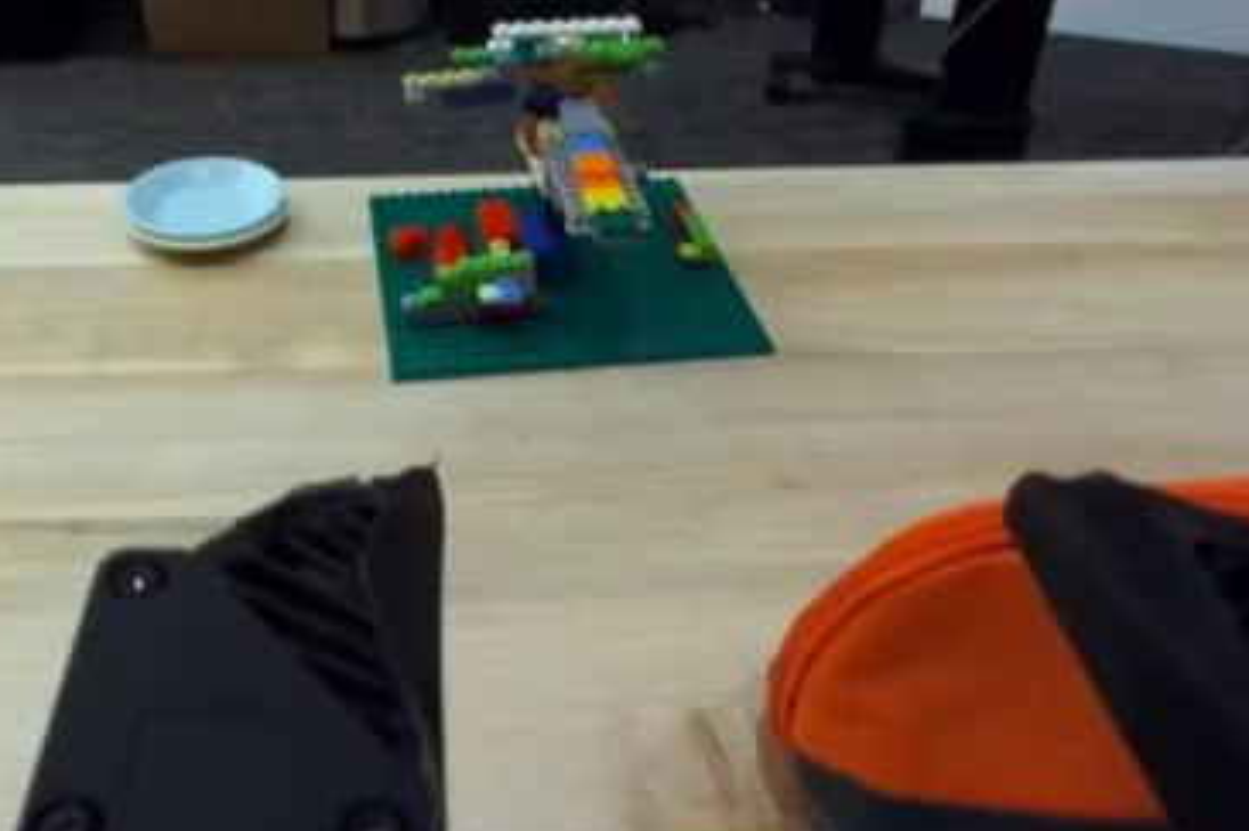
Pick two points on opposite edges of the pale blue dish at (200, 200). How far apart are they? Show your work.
Real size ≈ 8.0 cm
Opposite edges: (124, 200), (285, 200)
Size in the image = 285 − 124 = 161 px
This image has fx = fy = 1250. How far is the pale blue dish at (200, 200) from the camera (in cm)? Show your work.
Distance from the camera = focal length × real size / size in the image = 1250 × 8.0 / 161 = 62.1 cm
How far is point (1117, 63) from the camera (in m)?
2.98
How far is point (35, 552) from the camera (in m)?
0.43
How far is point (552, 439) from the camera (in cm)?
47.7
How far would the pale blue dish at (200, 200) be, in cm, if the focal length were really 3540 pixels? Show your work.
Distance from the camera = focal length × real size / size in the image = 3540 × 8.0 / 161 = 175.9 cm
